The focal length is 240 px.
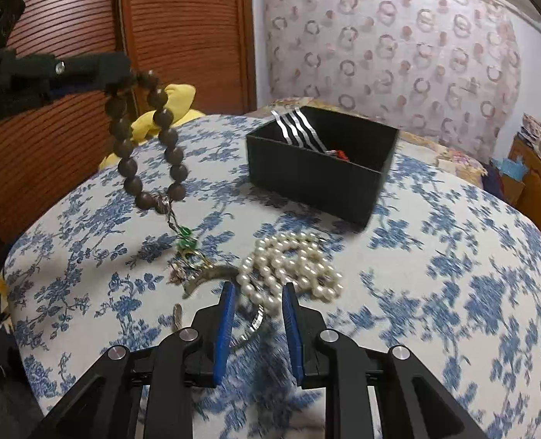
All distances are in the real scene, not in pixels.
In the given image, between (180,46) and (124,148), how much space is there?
1.003 metres

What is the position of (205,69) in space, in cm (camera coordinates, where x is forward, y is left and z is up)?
(95.6, 30.1, 73.5)

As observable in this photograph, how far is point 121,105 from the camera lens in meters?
0.105

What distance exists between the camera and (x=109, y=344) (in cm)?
12.0

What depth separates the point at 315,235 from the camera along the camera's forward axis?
192mm

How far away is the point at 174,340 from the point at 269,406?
0.075 metres

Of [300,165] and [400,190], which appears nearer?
[300,165]

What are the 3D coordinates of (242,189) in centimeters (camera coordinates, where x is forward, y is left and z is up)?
(24.6, 2.9, 3.1)

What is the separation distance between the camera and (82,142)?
0.615m

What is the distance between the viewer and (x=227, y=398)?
103mm

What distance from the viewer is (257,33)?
5.702ft

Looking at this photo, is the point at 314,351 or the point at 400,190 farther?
the point at 400,190

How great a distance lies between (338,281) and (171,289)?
119mm

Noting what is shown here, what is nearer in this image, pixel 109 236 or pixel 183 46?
pixel 109 236

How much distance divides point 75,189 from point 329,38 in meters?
2.143

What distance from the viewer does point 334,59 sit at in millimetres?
1672

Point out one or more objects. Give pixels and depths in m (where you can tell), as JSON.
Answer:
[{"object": "silver bangle", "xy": [256, 324]}, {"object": "round table", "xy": [453, 280], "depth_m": 0.152}, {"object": "bracelet", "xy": [167, 137]}, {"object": "pearl necklace", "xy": [291, 264]}, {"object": "black open box", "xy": [314, 180], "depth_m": 0.200}]

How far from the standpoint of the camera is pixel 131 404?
0.046m
